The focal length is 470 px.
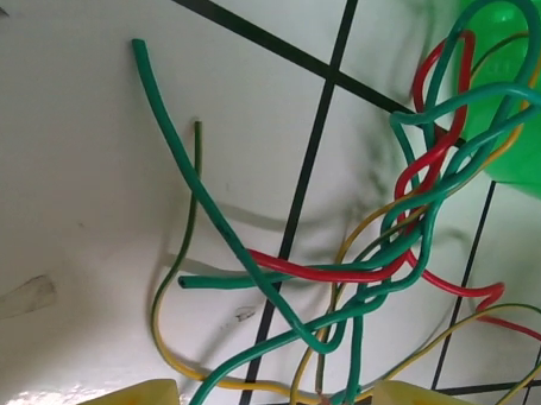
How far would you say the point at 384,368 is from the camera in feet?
0.56

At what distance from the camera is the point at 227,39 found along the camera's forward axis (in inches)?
4.42

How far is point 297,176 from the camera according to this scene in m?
0.13

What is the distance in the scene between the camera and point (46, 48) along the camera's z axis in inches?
3.55

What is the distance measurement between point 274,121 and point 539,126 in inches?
3.07

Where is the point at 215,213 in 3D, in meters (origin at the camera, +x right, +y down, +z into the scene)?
(-0.013, 0.003, 0.112)

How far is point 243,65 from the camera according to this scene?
0.12 meters

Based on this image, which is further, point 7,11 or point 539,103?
point 539,103

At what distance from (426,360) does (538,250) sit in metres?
0.09

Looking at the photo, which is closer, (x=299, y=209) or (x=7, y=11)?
(x=7, y=11)

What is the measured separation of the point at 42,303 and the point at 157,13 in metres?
0.07

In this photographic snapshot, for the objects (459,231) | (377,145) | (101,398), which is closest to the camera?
(101,398)

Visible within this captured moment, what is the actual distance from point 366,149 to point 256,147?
41 millimetres

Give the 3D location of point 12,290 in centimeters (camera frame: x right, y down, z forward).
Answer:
(-5.2, 1.8, 9.3)

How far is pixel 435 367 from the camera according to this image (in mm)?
192

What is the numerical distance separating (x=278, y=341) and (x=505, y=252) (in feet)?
0.43

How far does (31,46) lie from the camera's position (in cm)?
8.9

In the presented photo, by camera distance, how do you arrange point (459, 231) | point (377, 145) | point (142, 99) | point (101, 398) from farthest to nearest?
1. point (459, 231)
2. point (377, 145)
3. point (142, 99)
4. point (101, 398)

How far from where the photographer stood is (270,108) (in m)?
0.12

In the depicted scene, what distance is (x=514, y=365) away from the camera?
23.8cm

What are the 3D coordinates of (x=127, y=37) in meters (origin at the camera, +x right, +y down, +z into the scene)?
(-0.029, -0.034, 0.099)

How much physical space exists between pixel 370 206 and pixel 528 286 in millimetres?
132
